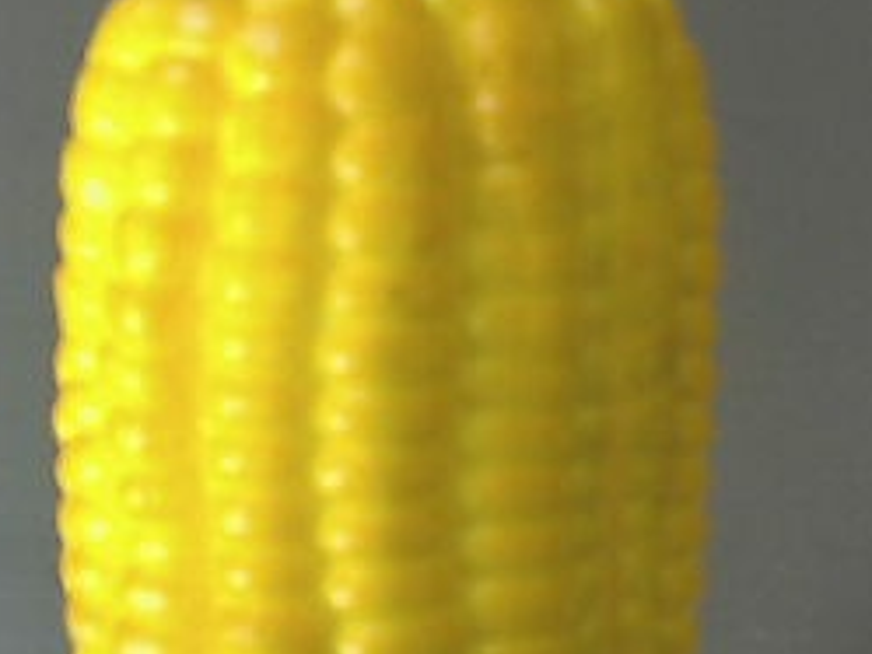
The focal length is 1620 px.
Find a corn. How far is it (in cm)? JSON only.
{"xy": [383, 285], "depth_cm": 10.5}
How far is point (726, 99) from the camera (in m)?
0.375
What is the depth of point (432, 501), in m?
0.107
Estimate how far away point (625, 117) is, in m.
0.109
